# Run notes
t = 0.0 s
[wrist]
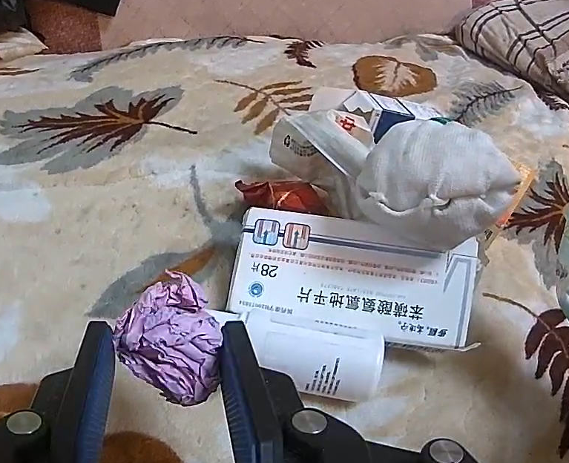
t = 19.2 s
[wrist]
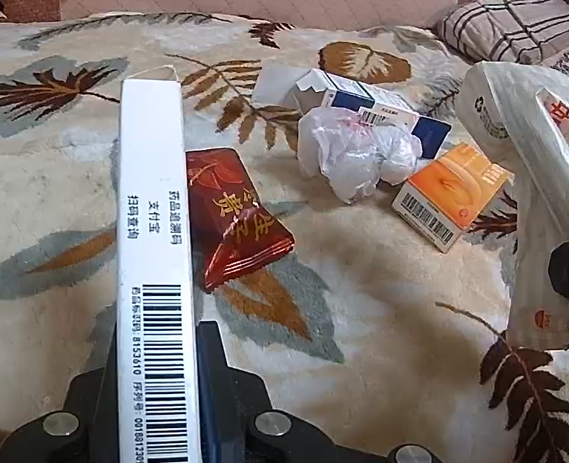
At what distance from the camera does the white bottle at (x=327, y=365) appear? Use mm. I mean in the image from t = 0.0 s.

170 mm

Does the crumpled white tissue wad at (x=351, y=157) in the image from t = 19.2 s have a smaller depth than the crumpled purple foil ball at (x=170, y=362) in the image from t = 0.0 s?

Nope

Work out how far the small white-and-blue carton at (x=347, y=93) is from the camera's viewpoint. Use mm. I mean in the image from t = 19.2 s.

287 mm

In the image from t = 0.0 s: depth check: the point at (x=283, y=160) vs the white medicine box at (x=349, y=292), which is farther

The point at (x=283, y=160)

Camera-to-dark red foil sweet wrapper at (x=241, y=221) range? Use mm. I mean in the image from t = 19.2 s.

196 mm

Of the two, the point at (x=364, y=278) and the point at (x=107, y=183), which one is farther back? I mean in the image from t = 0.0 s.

The point at (x=107, y=183)

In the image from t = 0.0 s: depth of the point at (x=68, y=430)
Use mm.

69 mm

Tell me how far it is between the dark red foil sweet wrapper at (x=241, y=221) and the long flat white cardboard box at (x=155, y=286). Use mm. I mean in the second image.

117 mm

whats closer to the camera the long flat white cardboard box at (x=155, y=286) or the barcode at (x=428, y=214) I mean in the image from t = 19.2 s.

The long flat white cardboard box

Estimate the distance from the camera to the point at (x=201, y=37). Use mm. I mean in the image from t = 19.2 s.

419 mm

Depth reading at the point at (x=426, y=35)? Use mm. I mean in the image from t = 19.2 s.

640 mm

